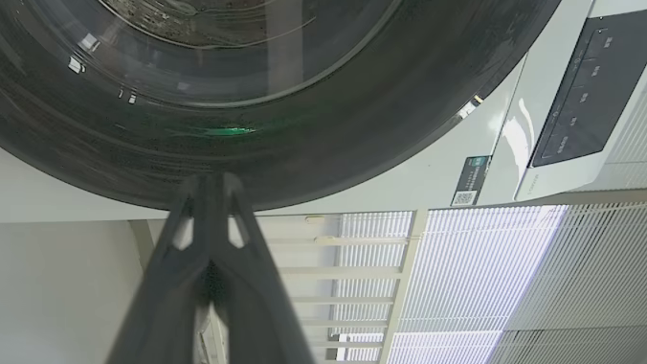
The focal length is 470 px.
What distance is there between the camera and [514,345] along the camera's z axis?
2.54 meters

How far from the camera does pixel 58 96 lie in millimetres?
334

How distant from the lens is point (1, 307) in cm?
82.5

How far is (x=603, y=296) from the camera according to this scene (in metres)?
2.38

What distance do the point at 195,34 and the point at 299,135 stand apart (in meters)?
0.12

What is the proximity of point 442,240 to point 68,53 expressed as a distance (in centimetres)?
186.3

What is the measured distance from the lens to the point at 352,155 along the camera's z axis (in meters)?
0.40

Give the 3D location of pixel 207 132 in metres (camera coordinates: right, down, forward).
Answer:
(-0.096, -0.040, 0.382)

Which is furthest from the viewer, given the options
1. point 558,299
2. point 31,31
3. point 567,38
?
point 558,299

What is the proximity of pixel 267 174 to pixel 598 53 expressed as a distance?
29.6 centimetres

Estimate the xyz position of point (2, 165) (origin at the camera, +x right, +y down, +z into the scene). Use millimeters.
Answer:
(-308, -11, 401)

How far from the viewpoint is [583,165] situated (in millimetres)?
536

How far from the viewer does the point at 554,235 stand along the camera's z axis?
209.8 centimetres

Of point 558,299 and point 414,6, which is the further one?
point 558,299

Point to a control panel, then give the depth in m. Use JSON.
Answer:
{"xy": [602, 81], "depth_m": 0.460}

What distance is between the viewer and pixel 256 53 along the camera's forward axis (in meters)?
0.37

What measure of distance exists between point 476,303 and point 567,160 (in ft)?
6.31

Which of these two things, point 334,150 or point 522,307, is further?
point 522,307
